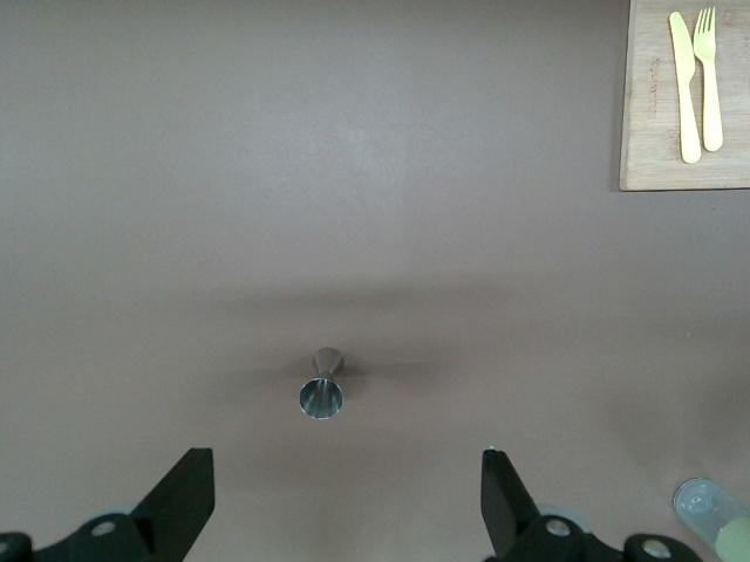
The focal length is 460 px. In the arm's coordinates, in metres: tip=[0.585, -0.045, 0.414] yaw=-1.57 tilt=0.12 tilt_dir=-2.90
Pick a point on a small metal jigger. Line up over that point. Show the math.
Small metal jigger: pixel (322, 386)
Spot straight below the gripper: (361, 267)
Gap right in the image ≈ -0.044 m
Gap up in the image ≈ -0.113 m
Image right, in the arm's axes = (cos(yaw), sin(yaw)) = (cos(-1.57), sin(-1.57)) = (0.001, -1.000)
Image up, in the arm's axes = (-sin(yaw), cos(yaw)) = (1.000, 0.001)
Move = gap right × image right + gap up × image up = -0.044 × (0.001, -1.000) + (-0.113) × (1.000, 0.001) = (-0.113, 0.044) m
Target = tip + move = (0.585, -0.045) + (-0.113, 0.044) = (0.472, -0.001) m
Distance to move = √((-0.113)² + 0.044²) = 0.121 m
Lined up to begin with (within 0.02 m)? 0.121 ≥ 0.02, so no
